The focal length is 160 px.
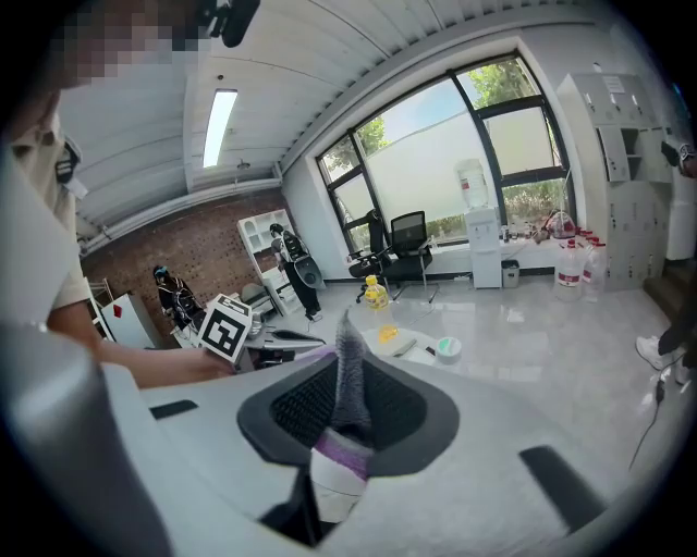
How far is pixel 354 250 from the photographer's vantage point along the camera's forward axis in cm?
339.4

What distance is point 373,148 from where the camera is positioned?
2.236 meters

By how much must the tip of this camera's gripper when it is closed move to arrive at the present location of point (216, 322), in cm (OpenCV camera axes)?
(-17.4, 1.4, 7.3)

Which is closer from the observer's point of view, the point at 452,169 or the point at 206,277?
the point at 452,169

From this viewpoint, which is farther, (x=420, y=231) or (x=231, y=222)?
(x=231, y=222)

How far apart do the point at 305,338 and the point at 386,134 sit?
2.858m

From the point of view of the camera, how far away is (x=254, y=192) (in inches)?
120.28

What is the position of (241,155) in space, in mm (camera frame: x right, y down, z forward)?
(-1863, -2006, 2133)

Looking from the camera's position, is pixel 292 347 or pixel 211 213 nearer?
pixel 292 347

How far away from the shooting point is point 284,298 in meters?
2.858

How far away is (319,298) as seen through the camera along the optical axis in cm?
312.9

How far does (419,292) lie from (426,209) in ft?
3.962

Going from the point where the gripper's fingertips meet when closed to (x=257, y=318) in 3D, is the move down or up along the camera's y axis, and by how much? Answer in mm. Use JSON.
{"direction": "down", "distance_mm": 23}

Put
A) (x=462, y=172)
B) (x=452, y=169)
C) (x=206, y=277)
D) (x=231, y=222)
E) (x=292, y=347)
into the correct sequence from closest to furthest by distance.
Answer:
(x=292, y=347) < (x=462, y=172) < (x=452, y=169) < (x=206, y=277) < (x=231, y=222)

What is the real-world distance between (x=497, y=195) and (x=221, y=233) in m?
4.364

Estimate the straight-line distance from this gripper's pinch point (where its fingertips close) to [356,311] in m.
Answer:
2.125

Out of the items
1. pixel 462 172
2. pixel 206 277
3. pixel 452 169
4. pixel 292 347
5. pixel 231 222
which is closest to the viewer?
pixel 292 347

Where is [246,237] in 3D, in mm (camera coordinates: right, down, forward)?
(-1932, -651, 2724)

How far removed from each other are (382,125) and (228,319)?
9.703ft

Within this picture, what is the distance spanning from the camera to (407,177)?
214.8cm

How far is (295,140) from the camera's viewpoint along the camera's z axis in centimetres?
247.5

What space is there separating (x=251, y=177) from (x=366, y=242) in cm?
286.4

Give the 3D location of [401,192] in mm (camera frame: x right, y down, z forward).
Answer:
(772, -1237, 2311)

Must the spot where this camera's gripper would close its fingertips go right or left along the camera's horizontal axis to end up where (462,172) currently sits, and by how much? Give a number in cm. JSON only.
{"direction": "right", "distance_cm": 108.4}

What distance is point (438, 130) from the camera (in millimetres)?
1576

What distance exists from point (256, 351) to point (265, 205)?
3.855 m

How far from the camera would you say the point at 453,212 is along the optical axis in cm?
197.4
